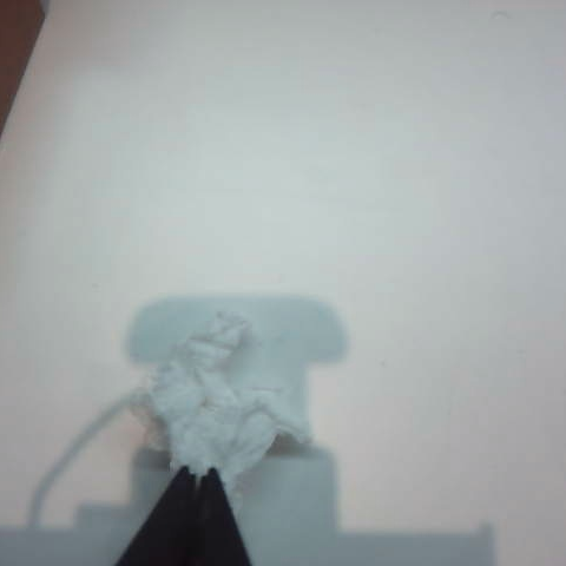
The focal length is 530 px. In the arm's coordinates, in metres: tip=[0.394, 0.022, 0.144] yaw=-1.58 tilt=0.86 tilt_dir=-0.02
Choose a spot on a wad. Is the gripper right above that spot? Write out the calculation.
Wad: at (212, 407)
Going straight down, the gripper lands at: (223, 471)
Offset right in the image: about -0.005 m
Offset up in the image: about 0.021 m
Image right, in the arm's axes = (cos(yaw), sin(yaw)) = (cos(-1.58), sin(-1.58)) = (-0.009, -1.000)
Image up, in the arm's axes = (-sin(yaw), cos(yaw)) = (1.000, -0.009)
Move = offset right * image right + offset up * image up = -0.005 * (-0.009, -1.000) + 0.021 * (1.000, -0.009) = (0.021, 0.005) m
Goal = tip + move = (0.394, 0.022) + (0.021, 0.005) = (0.415, 0.027) m
Length of the move = sqrt(0.021^2 + 0.005^2) = 0.022 m
Lined up (within 0.02 m)? 0.022 >= 0.02, so no
